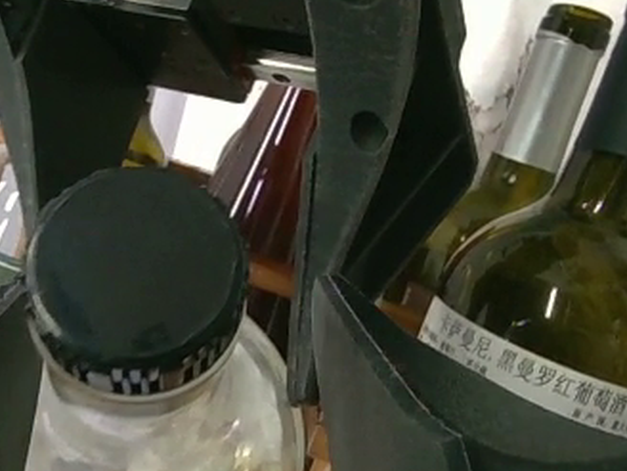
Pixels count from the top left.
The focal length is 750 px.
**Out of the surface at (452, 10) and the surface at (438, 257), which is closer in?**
The surface at (452, 10).

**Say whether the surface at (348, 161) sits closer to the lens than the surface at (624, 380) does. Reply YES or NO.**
YES.

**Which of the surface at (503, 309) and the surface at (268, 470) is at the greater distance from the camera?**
The surface at (503, 309).

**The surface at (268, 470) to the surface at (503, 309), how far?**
0.084 metres.

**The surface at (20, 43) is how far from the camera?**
0.189 metres.

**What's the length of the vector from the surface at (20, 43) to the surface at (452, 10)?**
0.113 metres.

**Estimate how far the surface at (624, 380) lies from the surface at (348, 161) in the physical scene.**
0.107 metres.

